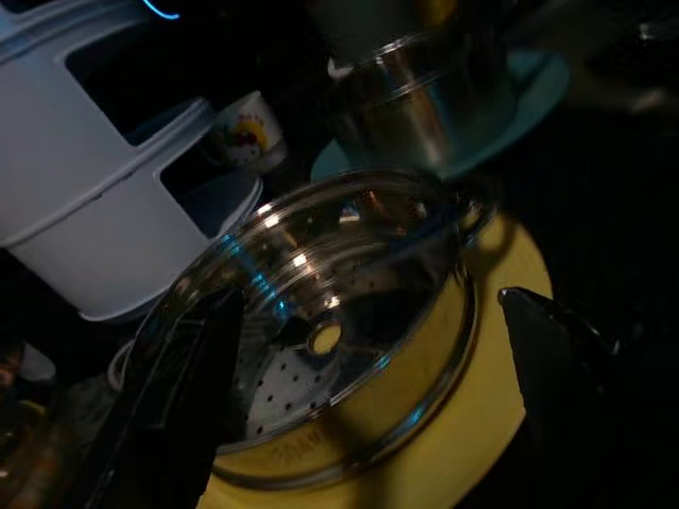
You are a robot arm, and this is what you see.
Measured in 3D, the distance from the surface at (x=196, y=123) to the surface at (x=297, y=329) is 24.5cm.
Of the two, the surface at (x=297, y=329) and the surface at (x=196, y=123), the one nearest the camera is the surface at (x=297, y=329).
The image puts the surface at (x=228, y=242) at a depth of 27.0cm.
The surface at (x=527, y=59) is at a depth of 35.8cm.
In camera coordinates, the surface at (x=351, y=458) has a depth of 14.9cm.
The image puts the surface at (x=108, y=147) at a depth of 33.5cm.
